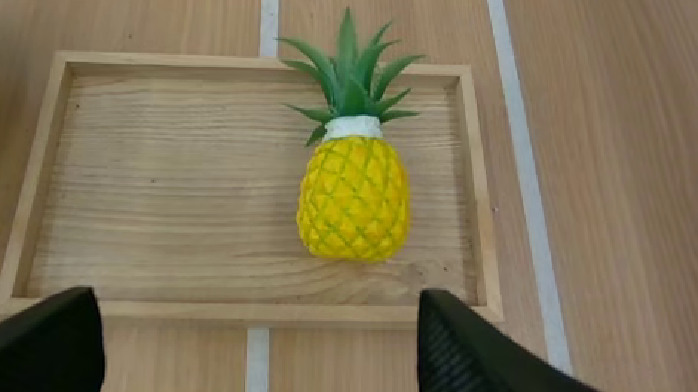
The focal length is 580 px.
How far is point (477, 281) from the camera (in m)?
0.318
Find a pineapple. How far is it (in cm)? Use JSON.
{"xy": [355, 189], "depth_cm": 28.2}
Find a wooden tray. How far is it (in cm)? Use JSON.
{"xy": [167, 165], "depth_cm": 34.5}
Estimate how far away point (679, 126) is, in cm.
38.3
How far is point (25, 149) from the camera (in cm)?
35.4
